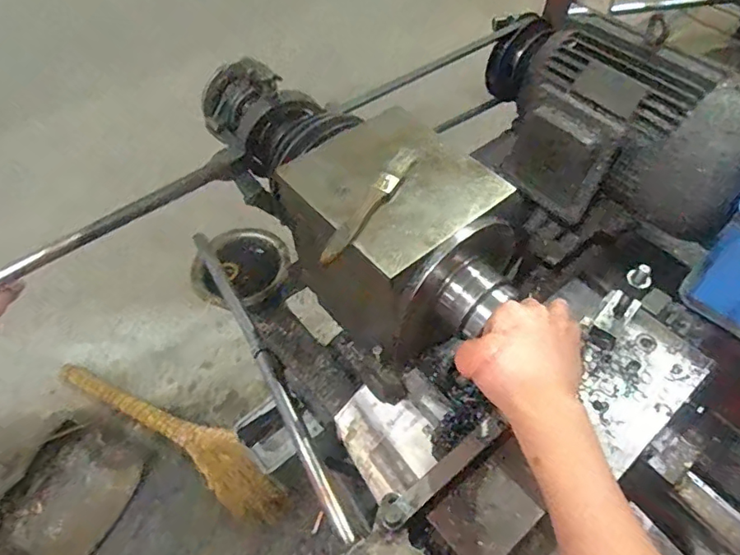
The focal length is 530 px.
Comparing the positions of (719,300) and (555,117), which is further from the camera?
(555,117)

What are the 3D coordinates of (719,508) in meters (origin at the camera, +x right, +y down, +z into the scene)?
(0.316, 0.209, 0.462)

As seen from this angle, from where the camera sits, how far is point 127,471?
4.519 feet

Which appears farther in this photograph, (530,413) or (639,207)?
(639,207)

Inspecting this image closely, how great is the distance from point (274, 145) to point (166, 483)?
3.443 ft

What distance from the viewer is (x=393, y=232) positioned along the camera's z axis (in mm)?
460

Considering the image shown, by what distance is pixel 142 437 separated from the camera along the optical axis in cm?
142.7

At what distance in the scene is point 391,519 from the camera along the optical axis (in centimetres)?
43.3

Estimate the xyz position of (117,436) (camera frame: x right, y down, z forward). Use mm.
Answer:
(-654, 414, 1437)

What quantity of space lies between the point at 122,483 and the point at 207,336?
0.44m

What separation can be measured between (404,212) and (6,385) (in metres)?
1.49

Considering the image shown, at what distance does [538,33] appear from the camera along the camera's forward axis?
723 mm

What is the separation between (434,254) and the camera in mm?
447

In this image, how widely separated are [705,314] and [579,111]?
0.27m

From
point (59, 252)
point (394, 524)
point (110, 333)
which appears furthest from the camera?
point (110, 333)

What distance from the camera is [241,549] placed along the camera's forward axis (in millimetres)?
1250

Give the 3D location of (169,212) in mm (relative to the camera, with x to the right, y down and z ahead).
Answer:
(-602, -198, 1648)

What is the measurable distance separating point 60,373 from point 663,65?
1.64 metres

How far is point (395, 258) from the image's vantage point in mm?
441

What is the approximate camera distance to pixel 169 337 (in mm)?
1623

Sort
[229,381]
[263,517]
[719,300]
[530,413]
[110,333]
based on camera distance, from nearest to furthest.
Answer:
[530,413]
[719,300]
[263,517]
[229,381]
[110,333]

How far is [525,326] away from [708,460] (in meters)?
0.41
